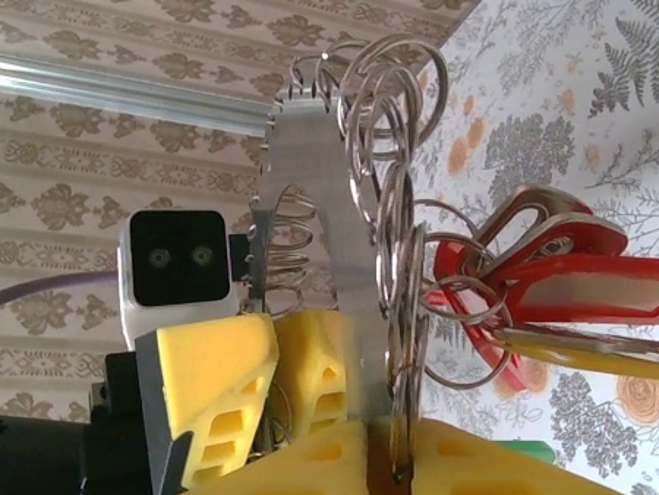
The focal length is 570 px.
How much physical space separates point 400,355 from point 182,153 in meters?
0.86

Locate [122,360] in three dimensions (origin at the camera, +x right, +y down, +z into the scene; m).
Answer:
(-0.077, 0.042, 0.223)

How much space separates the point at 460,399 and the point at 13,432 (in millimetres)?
385

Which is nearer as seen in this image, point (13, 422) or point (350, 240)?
point (350, 240)

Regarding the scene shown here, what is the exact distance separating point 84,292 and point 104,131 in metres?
0.24

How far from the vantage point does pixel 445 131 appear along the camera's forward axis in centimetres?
63.1

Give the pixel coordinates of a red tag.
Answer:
(626,290)

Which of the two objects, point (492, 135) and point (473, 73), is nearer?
point (492, 135)

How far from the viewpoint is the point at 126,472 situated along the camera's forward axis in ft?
0.68

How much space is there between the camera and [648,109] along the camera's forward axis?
13.63 inches

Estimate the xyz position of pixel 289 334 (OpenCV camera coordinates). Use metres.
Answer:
(-0.013, 0.028, 0.186)

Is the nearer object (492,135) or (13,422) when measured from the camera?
(13,422)

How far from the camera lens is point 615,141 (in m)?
0.37

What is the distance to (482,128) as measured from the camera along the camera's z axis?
0.55m

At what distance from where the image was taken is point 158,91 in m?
0.87

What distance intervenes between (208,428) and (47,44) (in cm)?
78.2

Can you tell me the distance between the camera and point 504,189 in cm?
50.2

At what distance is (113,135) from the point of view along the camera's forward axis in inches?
34.30
